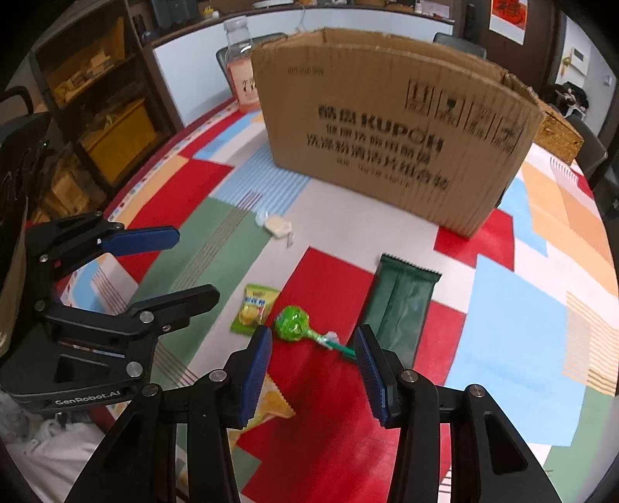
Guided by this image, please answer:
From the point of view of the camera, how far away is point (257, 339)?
0.342ft

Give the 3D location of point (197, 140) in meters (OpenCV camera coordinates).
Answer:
(-0.198, -0.217, 0.335)

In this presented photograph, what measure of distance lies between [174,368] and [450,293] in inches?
9.77

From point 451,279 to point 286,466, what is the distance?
20.5 cm

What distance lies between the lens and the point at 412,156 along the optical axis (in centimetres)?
16.4

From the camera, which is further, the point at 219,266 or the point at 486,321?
the point at 219,266

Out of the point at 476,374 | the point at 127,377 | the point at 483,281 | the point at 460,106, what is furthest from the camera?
the point at 483,281

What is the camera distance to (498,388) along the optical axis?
136mm

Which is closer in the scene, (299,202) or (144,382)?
(144,382)

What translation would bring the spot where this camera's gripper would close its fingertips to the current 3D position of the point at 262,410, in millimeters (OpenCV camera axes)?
(-34, 56, 2)

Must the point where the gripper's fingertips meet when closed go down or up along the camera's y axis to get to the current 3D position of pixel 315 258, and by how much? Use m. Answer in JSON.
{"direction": "up", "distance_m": 0.044}

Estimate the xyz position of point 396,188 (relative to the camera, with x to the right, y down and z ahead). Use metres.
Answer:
(0.077, -0.072, 0.202)

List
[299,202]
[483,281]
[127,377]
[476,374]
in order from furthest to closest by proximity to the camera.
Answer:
[299,202] → [483,281] → [476,374] → [127,377]

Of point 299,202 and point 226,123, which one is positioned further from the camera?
point 226,123

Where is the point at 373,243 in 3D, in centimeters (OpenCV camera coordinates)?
(5.4, -2.1, 21.0)

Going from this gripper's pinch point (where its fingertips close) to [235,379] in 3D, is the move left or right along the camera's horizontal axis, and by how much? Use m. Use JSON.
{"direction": "left", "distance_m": 0.030}

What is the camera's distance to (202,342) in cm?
18.0

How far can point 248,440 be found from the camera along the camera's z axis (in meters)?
0.140

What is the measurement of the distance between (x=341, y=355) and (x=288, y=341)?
0.135 ft

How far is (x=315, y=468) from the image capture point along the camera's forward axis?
12.8 centimetres

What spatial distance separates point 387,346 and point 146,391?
15.0 centimetres

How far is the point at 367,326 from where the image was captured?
0.114 m

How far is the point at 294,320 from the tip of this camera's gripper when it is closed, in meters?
0.036

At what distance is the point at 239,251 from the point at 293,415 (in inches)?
5.95

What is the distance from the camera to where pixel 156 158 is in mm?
330

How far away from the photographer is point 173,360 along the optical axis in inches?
6.82
